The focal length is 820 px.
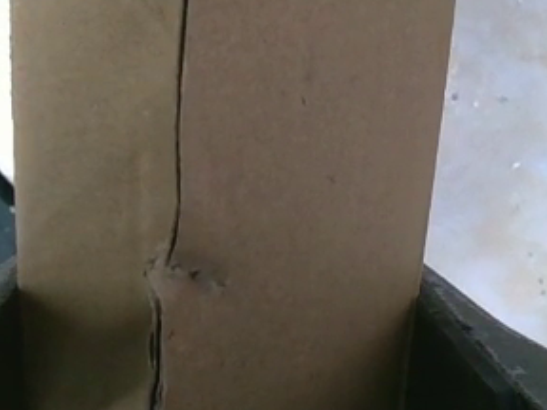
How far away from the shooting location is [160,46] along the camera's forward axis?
0.299ft

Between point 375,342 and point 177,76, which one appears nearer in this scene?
point 177,76

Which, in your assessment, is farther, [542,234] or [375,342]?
[542,234]

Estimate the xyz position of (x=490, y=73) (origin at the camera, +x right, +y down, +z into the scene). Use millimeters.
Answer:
(80, -49, 305)

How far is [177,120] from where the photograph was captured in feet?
0.30

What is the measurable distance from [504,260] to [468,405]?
0.24 meters

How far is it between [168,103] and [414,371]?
0.06 metres

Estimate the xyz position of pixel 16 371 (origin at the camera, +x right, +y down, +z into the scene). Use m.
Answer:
(-0.038, 0.024, 0.119)

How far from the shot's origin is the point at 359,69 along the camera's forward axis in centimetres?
10.1

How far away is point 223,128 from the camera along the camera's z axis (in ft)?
0.31

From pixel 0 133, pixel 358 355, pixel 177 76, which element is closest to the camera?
pixel 177 76

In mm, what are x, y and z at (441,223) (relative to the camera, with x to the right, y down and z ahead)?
(66, 7, 328)

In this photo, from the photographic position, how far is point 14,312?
11.9cm

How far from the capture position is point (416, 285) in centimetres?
12.5

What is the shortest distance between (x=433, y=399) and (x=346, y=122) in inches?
1.66

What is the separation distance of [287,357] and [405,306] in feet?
0.07

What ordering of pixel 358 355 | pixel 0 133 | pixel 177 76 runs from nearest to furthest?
pixel 177 76, pixel 358 355, pixel 0 133

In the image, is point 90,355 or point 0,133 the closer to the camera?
point 90,355

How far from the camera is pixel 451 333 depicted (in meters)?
0.11

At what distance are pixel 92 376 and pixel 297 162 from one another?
41 millimetres

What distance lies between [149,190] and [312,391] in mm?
36

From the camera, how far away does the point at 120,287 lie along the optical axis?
0.10 m

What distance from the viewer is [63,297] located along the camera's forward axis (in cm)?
11.0
